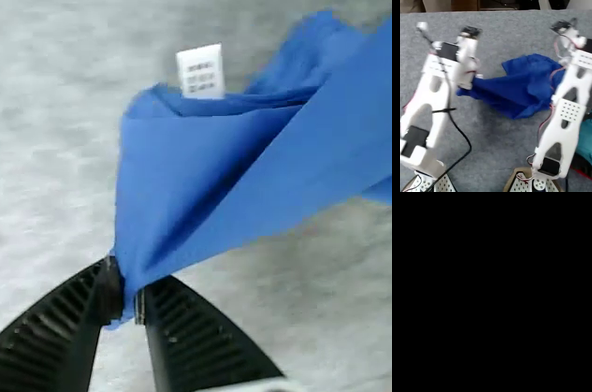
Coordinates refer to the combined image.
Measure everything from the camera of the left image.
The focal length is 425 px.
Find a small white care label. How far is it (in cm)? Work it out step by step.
Position in the image: (199, 71)
Endpoints: (178, 74), (223, 71)
Apparent size = sqrt((223 - 178)**2 + (74 - 71)**2) = 45 px
Actual size ~ 2.2 cm
Depth = focal length * actual size / apparent size = 425 * 2.2 / 45 = 20.8 cm
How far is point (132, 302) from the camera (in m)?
0.12
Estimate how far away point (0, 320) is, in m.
0.26
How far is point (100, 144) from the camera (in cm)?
22.8
